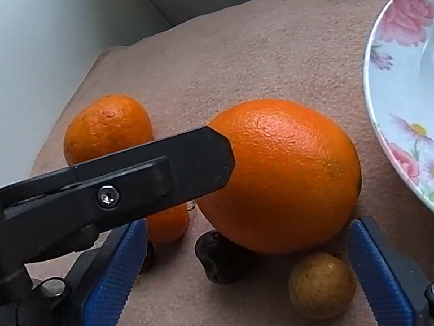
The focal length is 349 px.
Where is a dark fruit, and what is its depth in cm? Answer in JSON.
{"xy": [218, 258], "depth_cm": 15.0}
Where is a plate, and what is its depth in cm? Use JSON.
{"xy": [404, 22], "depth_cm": 15.9}
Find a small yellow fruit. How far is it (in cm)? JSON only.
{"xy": [320, 286], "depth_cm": 11.6}
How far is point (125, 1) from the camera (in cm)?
49.1
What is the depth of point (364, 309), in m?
0.119
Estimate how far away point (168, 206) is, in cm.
8.5
